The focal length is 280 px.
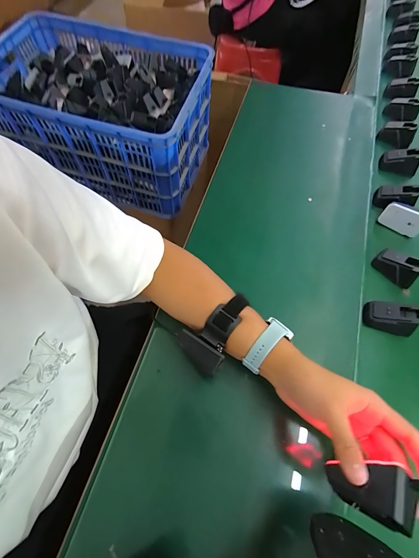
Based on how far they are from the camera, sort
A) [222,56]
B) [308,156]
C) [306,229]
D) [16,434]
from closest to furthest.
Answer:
[16,434] < [306,229] < [308,156] < [222,56]

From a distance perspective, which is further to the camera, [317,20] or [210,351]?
[317,20]

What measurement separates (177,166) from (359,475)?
0.74 m

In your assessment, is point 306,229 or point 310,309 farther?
point 306,229

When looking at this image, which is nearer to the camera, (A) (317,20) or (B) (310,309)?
(B) (310,309)

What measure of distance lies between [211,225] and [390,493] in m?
0.48

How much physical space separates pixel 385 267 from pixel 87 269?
0.45 metres

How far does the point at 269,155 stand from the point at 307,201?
158 millimetres

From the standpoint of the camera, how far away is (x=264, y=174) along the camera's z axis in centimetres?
60.6

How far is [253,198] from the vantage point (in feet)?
1.91

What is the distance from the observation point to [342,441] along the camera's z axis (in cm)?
25.0

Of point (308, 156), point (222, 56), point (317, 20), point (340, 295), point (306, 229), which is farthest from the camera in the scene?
point (222, 56)

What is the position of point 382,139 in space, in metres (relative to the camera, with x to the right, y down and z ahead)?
(0.379, -0.305, 0.628)

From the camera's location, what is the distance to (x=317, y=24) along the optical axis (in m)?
1.18

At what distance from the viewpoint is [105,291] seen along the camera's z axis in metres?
0.32

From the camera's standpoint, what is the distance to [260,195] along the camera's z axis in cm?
58.0

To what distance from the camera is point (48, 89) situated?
0.77 metres

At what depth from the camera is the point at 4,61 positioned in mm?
813

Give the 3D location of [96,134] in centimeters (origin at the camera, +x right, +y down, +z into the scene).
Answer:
(-28.2, -35.8, 69.7)

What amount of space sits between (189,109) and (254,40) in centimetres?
83.1

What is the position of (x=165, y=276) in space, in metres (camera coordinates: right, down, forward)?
(-0.060, -0.003, 0.378)

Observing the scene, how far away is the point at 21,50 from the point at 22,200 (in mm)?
1021

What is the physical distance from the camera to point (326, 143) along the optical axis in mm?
593
